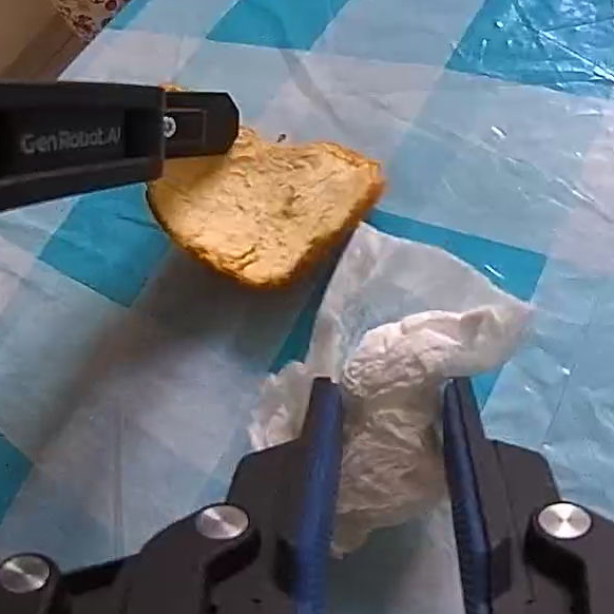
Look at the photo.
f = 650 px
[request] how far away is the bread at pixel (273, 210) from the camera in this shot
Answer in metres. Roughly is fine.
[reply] 0.18m.
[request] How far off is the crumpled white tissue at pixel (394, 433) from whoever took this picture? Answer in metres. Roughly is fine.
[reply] 0.12m.
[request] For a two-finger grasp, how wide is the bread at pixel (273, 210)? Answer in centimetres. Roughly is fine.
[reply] 5cm.
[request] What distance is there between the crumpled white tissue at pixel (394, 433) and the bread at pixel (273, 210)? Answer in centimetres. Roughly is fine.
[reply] 8cm.
